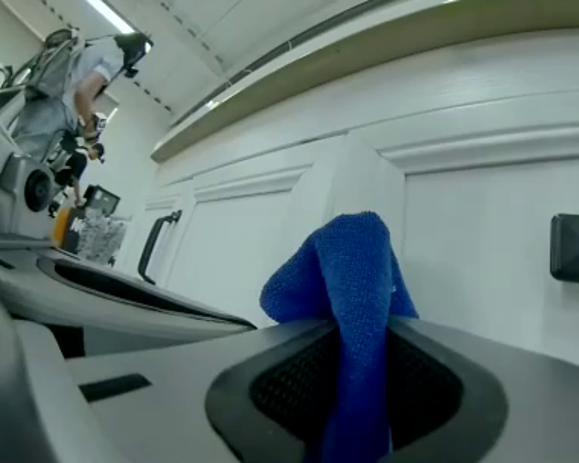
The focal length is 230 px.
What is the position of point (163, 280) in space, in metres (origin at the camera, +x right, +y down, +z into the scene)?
(-0.178, 0.070, 0.328)

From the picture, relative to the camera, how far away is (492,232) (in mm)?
88

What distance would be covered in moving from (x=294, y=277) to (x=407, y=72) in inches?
7.84

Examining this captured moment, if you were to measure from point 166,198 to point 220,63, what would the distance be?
308.7 centimetres

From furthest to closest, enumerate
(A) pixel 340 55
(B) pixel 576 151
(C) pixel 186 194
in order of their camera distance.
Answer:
1. (C) pixel 186 194
2. (A) pixel 340 55
3. (B) pixel 576 151

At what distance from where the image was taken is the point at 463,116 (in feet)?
0.355

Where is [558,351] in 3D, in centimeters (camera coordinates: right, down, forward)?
(11.2, 6.2, 5.3)

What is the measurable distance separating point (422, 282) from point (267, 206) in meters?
0.155

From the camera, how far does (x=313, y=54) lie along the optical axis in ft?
0.691

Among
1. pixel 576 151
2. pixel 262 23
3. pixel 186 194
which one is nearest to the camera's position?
pixel 576 151

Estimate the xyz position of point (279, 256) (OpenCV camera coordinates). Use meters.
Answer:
(-0.008, 0.019, 0.185)

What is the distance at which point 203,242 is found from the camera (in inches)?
11.31

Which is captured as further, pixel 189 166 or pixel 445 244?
pixel 189 166

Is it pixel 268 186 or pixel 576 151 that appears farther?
pixel 268 186

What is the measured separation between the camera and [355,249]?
0.097 metres

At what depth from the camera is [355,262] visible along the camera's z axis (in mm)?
95

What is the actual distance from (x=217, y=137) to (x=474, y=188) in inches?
15.64

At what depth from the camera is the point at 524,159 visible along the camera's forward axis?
80 mm

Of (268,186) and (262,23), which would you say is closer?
(268,186)

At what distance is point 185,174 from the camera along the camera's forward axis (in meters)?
0.427

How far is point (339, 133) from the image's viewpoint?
189 millimetres

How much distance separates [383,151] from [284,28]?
269.5 cm

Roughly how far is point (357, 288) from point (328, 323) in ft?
0.064
